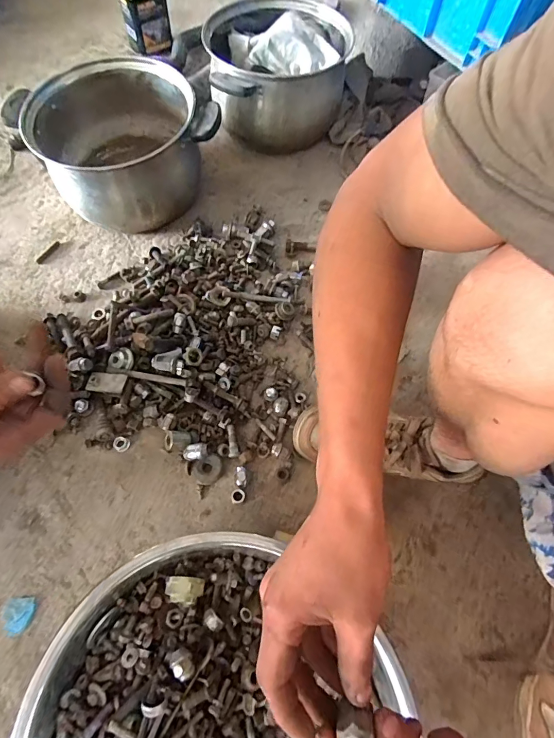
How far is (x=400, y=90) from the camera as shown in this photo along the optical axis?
3.101 ft

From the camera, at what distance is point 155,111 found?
2.595 ft

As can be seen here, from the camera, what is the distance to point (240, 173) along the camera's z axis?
32.55 inches

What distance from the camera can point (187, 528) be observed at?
20.58 inches

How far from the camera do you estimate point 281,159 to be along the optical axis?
0.85 metres

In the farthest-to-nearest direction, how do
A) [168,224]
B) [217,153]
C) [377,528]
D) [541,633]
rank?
[217,153] → [168,224] → [541,633] → [377,528]

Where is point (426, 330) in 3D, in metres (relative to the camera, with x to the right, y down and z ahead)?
(0.245, -0.062, 0.660)

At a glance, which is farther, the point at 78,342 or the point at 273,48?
the point at 273,48

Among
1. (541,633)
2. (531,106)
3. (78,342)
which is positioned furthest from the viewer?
(78,342)

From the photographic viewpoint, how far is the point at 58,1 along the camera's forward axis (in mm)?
1114

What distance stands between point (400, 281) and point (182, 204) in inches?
24.08

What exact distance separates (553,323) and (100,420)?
1.790 ft

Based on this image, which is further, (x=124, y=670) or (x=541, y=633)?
(x=541, y=633)

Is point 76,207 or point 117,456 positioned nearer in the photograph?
point 117,456

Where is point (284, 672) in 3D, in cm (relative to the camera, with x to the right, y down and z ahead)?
(0.4, 17.5, 21.8)

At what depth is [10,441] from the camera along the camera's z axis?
27.5cm

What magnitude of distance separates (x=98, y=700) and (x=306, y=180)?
87.4cm

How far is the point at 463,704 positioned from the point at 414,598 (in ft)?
0.39

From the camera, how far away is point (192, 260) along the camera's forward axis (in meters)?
0.70

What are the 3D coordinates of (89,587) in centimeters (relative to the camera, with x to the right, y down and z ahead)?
(-23.7, 27.6, 48.0)

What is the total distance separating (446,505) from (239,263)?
0.51 metres

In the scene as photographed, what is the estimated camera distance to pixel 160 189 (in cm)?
71.0

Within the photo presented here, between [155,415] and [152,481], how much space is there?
0.307 ft
